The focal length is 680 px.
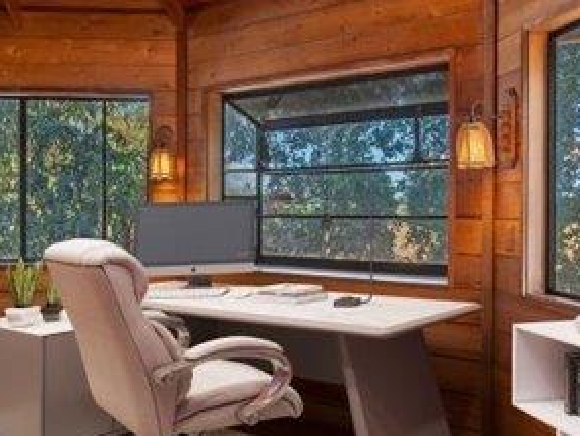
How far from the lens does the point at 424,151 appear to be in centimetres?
362

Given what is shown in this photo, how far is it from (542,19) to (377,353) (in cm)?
155

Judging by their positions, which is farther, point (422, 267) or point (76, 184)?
point (76, 184)

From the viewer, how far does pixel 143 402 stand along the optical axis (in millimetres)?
2335

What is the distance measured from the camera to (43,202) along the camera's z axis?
459 cm

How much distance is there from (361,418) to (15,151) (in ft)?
10.2

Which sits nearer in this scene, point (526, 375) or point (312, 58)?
point (526, 375)

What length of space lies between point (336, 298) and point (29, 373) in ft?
4.97

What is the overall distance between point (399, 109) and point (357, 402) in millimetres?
1734

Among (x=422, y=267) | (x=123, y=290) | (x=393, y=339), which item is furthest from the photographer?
(x=422, y=267)

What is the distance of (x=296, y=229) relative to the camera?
418cm

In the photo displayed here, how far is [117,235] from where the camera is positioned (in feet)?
15.2

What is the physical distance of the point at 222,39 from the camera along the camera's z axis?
436 cm

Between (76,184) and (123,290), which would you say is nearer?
(123,290)

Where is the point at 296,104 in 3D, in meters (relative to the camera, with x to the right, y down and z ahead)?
(0.04, -0.69, 4.16)

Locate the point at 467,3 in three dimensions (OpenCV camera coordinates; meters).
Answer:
(0.87, -1.05, 3.32)

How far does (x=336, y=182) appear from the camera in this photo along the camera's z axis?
3973 millimetres

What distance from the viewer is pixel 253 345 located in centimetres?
242

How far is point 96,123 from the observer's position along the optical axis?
463 centimetres

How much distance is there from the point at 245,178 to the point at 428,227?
1.32 m

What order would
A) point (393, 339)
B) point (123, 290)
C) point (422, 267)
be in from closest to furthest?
point (123, 290)
point (393, 339)
point (422, 267)

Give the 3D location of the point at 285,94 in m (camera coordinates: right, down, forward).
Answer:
(-0.02, -0.76, 4.20)

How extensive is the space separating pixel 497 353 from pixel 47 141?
3187 millimetres
